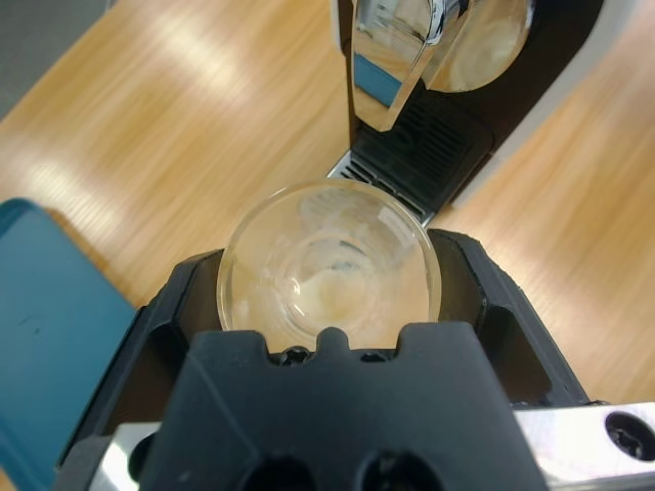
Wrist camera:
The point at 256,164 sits 269 mm from the camera.
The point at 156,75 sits 293 mm from the camera.
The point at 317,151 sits 266 mm from the camera.
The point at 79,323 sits 256 mm from the camera.
